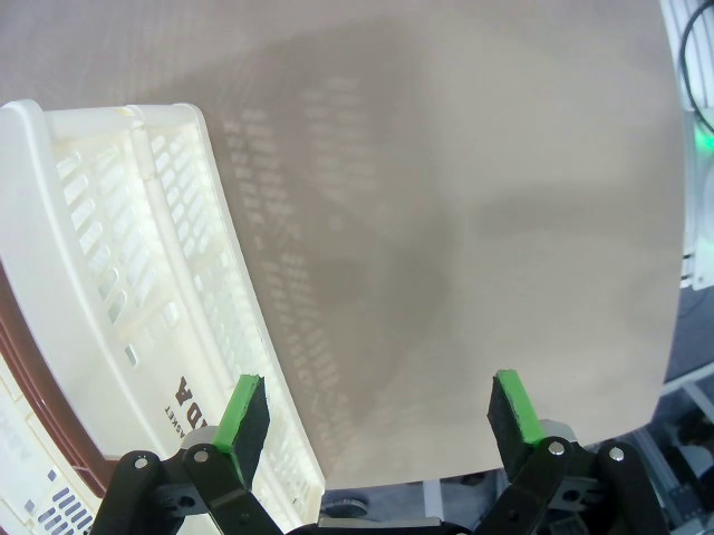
- What's the distance to the basket near x=113, y=256 from the camera position?
- 15.5 cm
- the depth at the surface at x=626, y=346?
- 30.4 cm
- For this image, determine the depth of the surface at x=550, y=400.
- 32.8 cm
- Any idea how far the basket near x=113, y=256 is from the surface at x=47, y=78?
- 24.7 cm
- Tell me how far into the scene the surface at x=162, y=371 sits, measured from the camera.
- 17.8 cm
- Is the surface at x=85, y=249 more in the foreground than the surface at x=47, y=78? Answer yes or no.
- Yes
